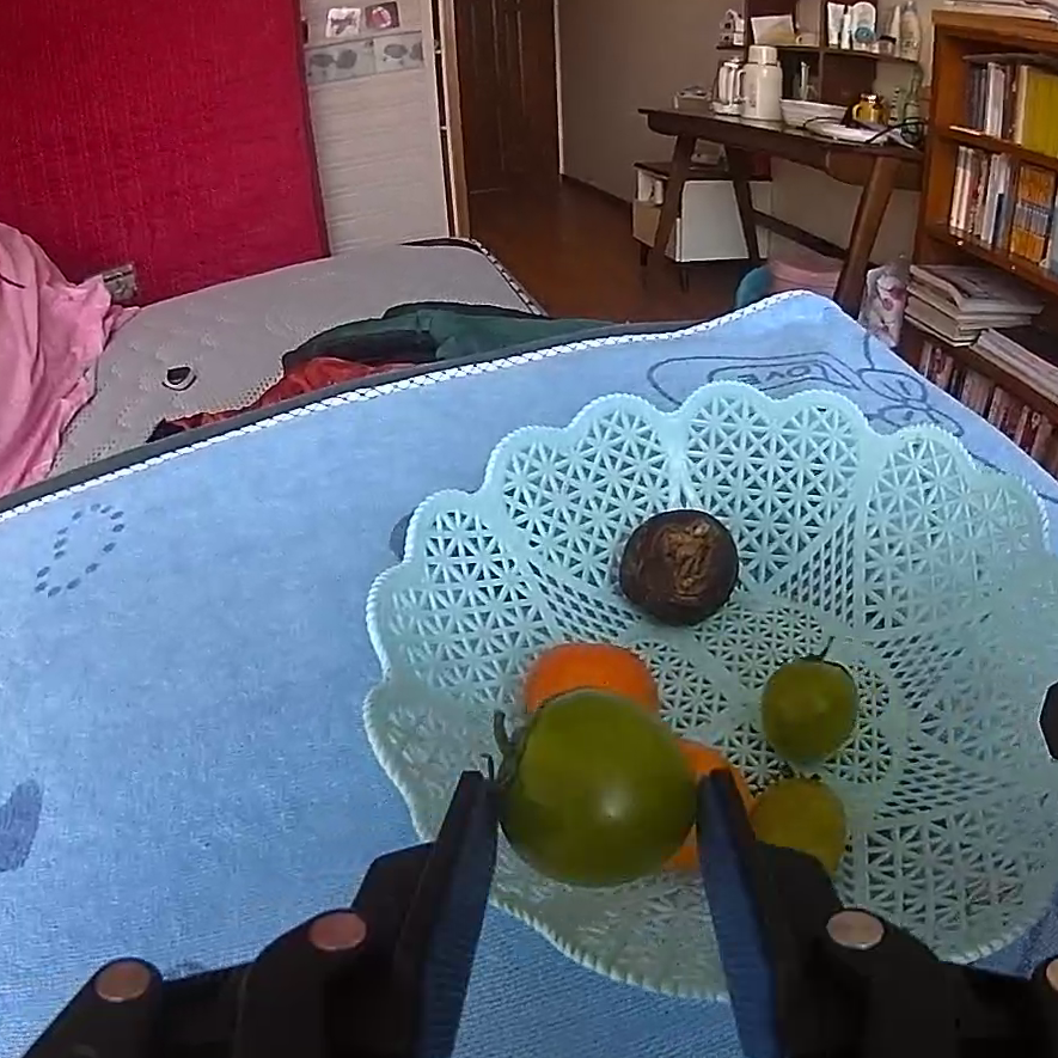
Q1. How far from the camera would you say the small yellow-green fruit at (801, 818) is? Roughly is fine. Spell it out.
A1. eighteen centimetres

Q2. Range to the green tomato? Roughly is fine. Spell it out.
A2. twenty centimetres

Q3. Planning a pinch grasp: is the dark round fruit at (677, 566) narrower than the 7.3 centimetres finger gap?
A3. yes

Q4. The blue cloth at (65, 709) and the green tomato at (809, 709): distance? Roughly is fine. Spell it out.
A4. twenty-seven centimetres

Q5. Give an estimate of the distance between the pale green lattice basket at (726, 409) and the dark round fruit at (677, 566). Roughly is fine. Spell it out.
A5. seven centimetres

